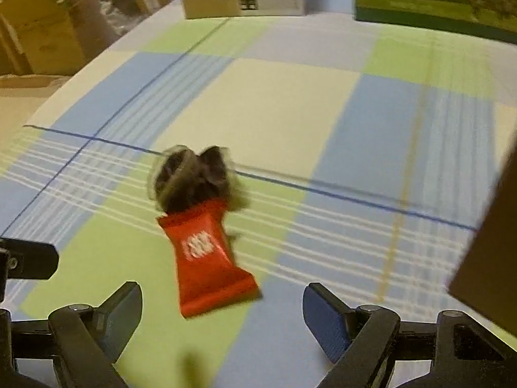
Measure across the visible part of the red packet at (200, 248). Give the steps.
True span ~ 6.3 cm
Edges: (186, 210), (221, 305)
Span in the image = sqrt((221 - 186)**2 + (305 - 210)**2) = 101 px
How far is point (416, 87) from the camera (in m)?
0.34
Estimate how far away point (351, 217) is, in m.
0.25
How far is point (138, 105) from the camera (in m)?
0.39
